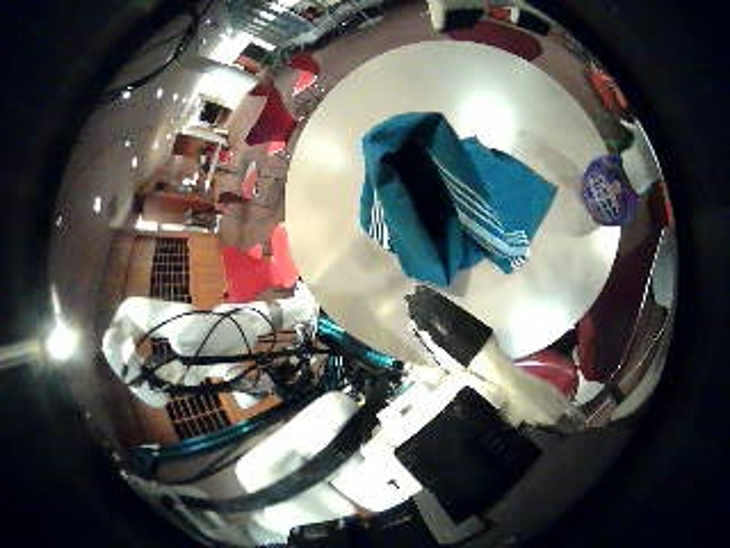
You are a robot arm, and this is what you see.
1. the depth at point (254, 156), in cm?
I'd say 252.8 centimetres.
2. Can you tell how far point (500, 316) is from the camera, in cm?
Roughly 23.1 centimetres.
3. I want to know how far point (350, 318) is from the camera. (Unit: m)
I'd say 0.402 metres.
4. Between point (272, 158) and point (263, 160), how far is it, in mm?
It's about 388 millimetres.
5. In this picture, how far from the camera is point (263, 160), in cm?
Maybe 231.8 centimetres.
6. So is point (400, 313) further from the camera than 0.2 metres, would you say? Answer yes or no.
yes
